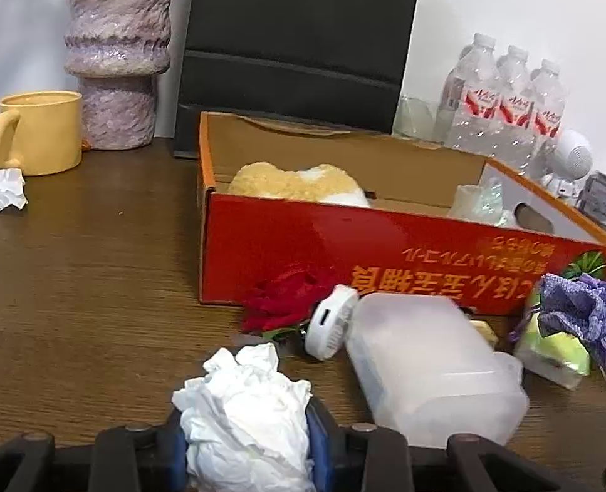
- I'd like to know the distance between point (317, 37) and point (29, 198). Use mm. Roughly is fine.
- 353 mm.
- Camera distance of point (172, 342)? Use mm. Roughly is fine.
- 236 mm.
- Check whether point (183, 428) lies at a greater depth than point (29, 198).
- No.
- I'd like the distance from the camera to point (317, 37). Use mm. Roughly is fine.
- 501 mm.
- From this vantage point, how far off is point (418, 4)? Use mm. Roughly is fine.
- 595 mm.
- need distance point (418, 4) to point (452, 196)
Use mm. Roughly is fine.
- 294 mm.
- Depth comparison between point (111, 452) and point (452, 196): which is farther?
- Point (452, 196).
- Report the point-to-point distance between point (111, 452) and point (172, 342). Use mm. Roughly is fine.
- 158 mm.
